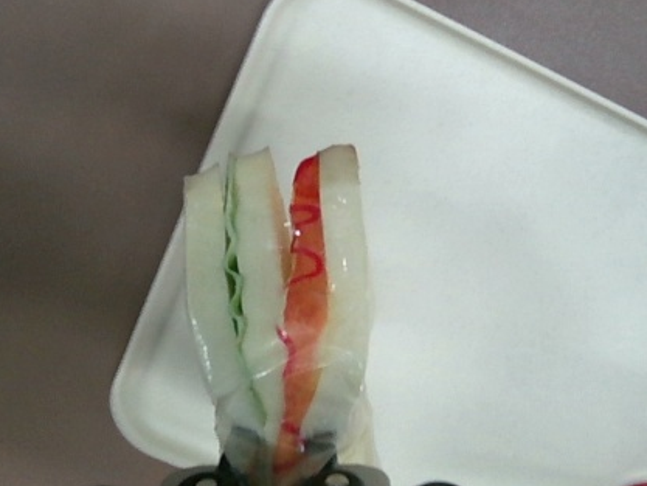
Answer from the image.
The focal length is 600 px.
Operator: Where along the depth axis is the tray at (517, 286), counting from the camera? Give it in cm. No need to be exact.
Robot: 29
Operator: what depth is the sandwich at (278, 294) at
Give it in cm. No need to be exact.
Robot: 15
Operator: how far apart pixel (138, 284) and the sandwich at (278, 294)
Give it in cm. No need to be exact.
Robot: 19
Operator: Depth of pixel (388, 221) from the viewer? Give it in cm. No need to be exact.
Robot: 29
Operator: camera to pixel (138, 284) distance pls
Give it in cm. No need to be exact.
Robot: 31
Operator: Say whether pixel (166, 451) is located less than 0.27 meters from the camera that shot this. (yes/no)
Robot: no
